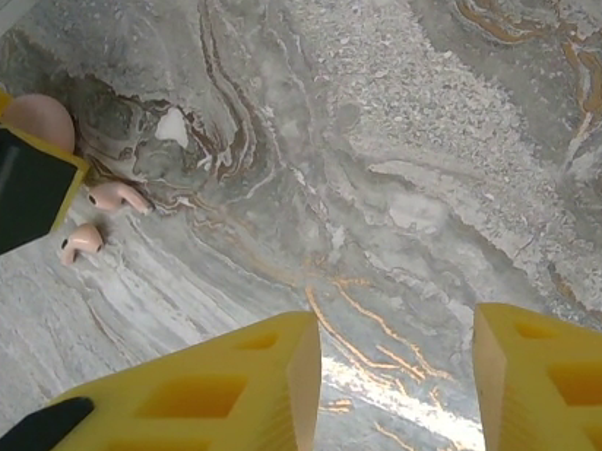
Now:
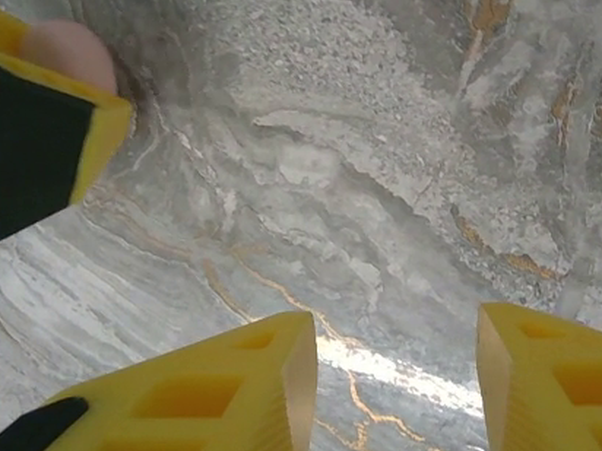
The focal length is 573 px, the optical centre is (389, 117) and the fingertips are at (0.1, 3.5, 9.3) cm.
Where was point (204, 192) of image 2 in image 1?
[314, 225]
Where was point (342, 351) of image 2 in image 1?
[433, 382]
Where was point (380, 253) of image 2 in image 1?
[478, 297]
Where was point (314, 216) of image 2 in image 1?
[419, 258]
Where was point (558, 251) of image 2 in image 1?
out of view
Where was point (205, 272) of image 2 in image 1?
[307, 297]
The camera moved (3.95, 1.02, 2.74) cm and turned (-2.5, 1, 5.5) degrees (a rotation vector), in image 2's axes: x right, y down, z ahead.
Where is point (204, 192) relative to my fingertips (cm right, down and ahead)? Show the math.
Match in image 1: (314, 225)
Lens distortion: small
Without the rotation = (314, 225) rotated by (2.5, -1, -5.5) degrees = (314, 207)
Disparity in x = 314 - 204 = 110 px
Pixels from centre = 314 - 389 = -75 px
Depth = (focal length * move right - pixels from centre * move ahead) / disparity = (573 * 3.95 - (-75) * 2.74) / 110 = (2263.35 - (-205.5)) / 110 = 2468.85 / 110 = 22.4 cm
Right of the camera = (x - centre x) * depth / focal length = (204 - 389) * 22.4 / 573 = -7.2 cm
Down from the camera = (y - centre y) * depth / focal length = (192 - 117) * 22.4 / 573 = 2.9 cm
Offset = (right, down, depth) - fingertips = (-7.2, 2.9, 22.4) - (0.1, 3.5, 9.3) = (-7.3, -0.6, 13.1) cm
Would closing now pinch that exact spot? no
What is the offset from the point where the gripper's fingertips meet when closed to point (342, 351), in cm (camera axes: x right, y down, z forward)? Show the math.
Match in image 1: (433, 382)
Lens distortion: small
Without the rotation = (433, 382) rotated by (2.5, -1, -5.5) degrees = (446, 347)
Disparity in x = 446 - 342 = 104 px
Pixels from centre = 446 - 389 = 57 px
Depth = (focal length * move right - pixels from centre * move ahead) / disparity = (573 * 3.95 - 57 * 2.74) / 104 = (2263.35 - 156.18) / 104 = 2107.17 / 104 = 20.3 cm
Right of the camera = (x - centre x) * depth / focal length = (342 - 389) * 20.3 / 573 = -1.7 cm
Down from the camera = (y - centre y) * depth / focal length = (351 - 117) * 20.3 / 573 = 8.3 cm
Offset = (right, down, depth) - fingertips = (-1.7, 8.3, 20.3) - (0.1, 3.5, 9.3) = (-1.8, 4.8, 11.0) cm
Would closing now pinch that exact spot? no
